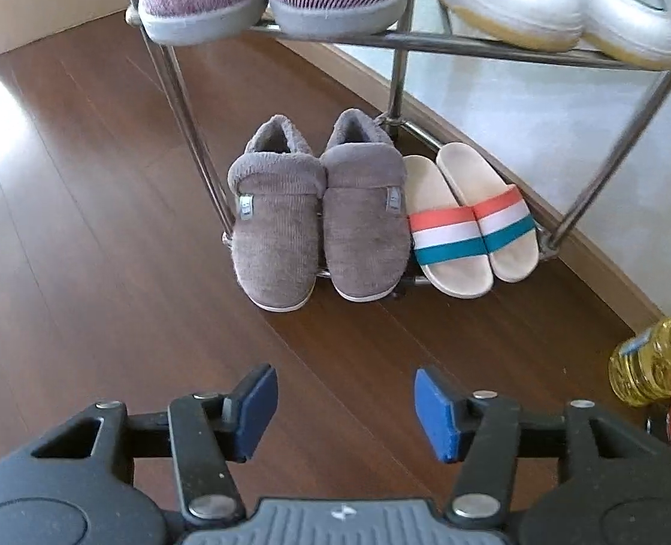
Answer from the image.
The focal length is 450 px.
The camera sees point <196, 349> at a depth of 621 mm.
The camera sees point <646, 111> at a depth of 350 mm.
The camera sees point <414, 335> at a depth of 617 mm.
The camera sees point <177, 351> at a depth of 620 mm.
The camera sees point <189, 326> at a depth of 636 mm.
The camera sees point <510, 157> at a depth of 645 mm.
